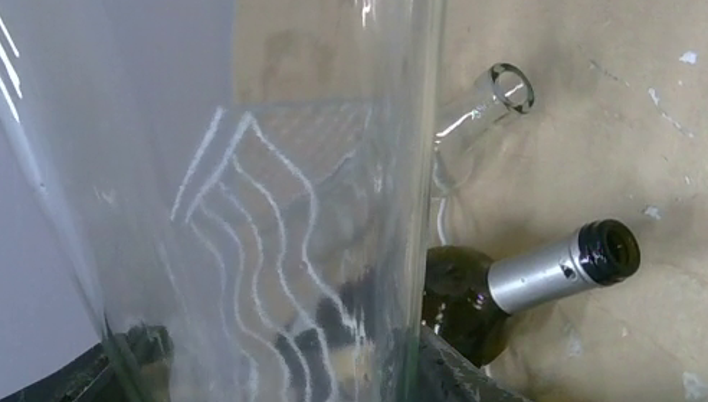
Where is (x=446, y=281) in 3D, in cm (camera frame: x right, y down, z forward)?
(5.1, 4.5, 34.6)

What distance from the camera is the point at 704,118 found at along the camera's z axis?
0.278m

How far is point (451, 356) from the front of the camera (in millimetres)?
117

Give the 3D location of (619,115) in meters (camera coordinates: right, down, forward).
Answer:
(0.129, -0.041, 0.311)

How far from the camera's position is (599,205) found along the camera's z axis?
1.067 ft

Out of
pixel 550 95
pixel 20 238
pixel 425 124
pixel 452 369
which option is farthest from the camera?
pixel 20 238

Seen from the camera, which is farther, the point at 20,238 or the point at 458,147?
the point at 20,238

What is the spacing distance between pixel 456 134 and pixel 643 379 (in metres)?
0.157

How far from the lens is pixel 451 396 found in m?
0.100

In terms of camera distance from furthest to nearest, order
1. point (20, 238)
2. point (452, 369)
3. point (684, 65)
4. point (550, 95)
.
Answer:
point (20, 238)
point (550, 95)
point (684, 65)
point (452, 369)

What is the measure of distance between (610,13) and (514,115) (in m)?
0.065

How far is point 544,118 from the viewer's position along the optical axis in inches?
13.71

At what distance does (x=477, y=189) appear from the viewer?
0.398 meters

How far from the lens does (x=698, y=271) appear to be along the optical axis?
0.287 meters

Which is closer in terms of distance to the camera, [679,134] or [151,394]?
[151,394]

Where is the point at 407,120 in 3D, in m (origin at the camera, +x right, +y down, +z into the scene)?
(0.034, -0.052, 0.408)

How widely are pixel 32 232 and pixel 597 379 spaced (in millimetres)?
524

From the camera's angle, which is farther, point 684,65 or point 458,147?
point 458,147

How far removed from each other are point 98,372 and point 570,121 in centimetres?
28.8

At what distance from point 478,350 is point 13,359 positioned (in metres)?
0.525

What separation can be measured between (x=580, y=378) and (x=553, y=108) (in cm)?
14.8

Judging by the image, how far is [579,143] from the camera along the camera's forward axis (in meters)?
0.331

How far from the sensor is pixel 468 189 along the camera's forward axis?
0.402 meters
